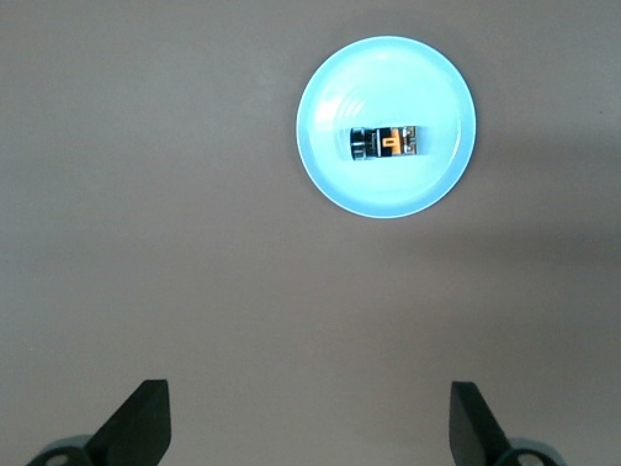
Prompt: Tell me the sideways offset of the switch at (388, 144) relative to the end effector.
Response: Right by 0.058m.

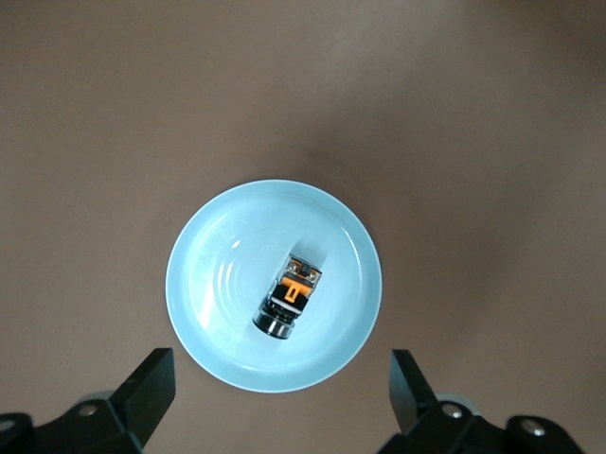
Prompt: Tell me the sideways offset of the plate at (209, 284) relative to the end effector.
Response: Left by 0.074m.

